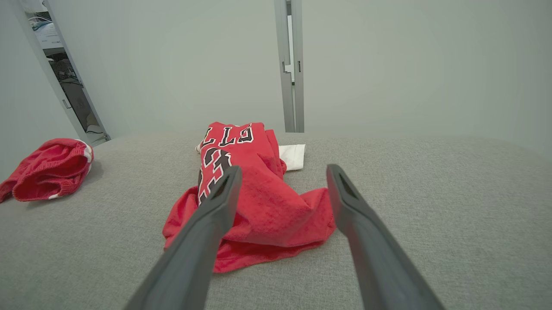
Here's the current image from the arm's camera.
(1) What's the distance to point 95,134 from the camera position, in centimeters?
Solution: 123.2 centimeters from the camera.
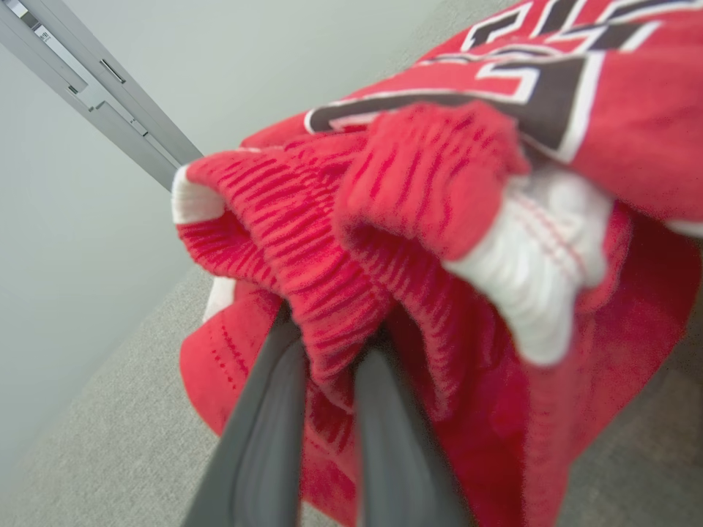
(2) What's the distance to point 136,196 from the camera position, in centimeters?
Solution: 49.2 centimeters from the camera.
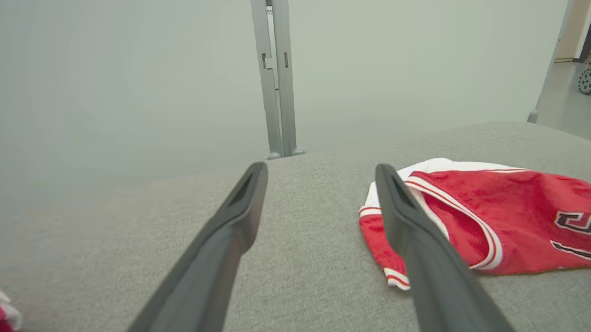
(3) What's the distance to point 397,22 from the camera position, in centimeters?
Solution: 68.2 centimeters from the camera.
